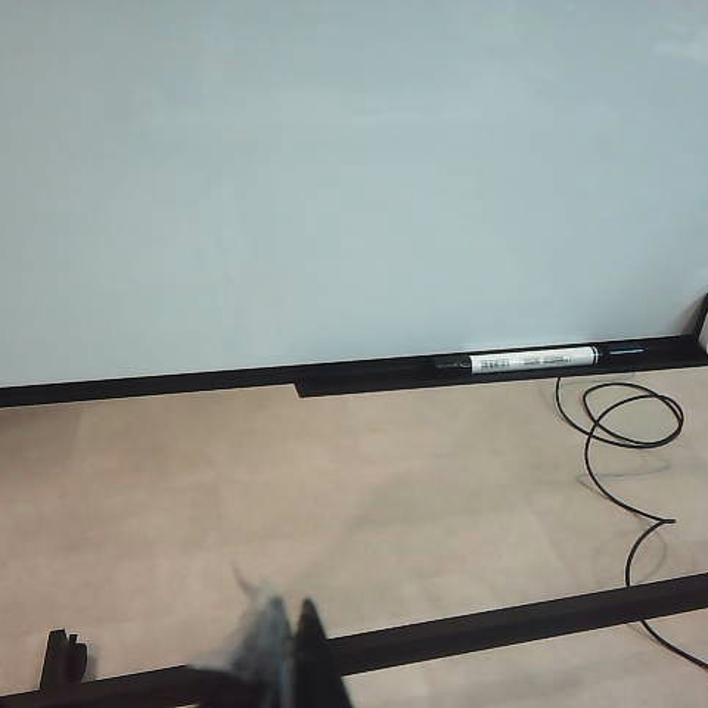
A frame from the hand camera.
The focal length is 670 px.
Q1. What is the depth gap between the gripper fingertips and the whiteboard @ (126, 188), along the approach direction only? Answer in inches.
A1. ~13.8 in

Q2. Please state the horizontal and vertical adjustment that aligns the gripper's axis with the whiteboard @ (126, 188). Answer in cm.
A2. left by 13.5 cm, then down by 3.2 cm

